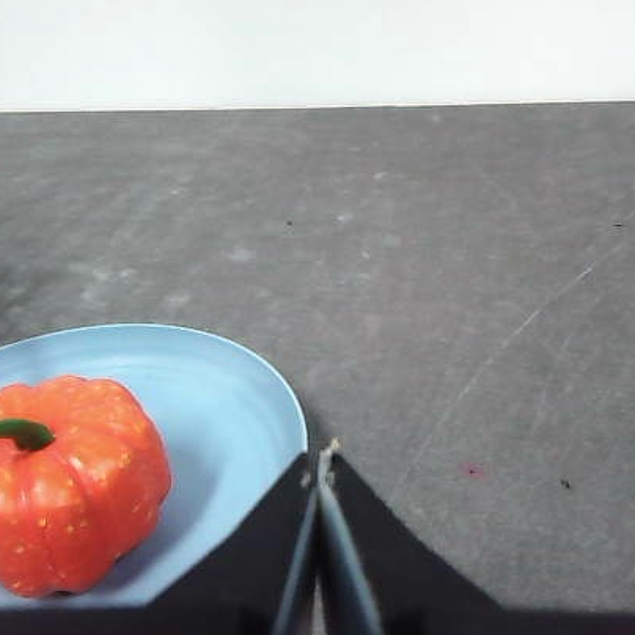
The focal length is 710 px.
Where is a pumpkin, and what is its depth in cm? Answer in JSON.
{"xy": [49, 470], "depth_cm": 23.4}
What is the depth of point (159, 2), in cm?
72.9
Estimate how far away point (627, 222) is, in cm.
47.3
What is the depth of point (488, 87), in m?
0.719
